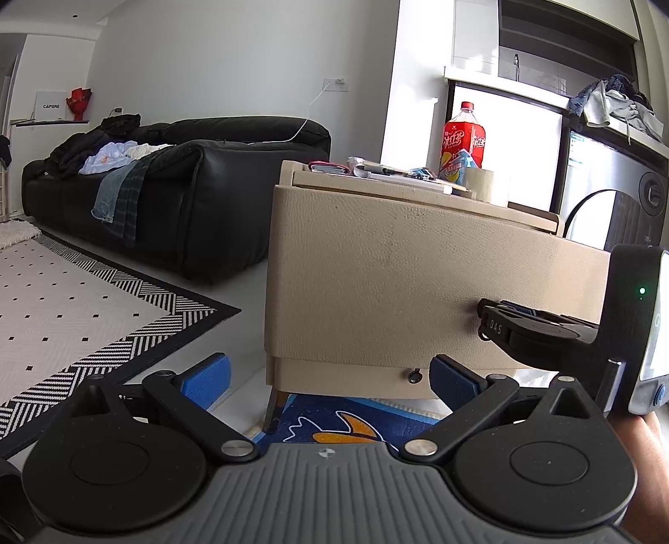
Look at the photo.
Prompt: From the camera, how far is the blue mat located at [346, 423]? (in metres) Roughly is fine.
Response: 0.56m

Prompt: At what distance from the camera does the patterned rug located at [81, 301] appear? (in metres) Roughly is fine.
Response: 0.80m

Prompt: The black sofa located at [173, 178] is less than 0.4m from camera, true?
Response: no

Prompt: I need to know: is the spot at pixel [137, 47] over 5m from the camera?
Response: no

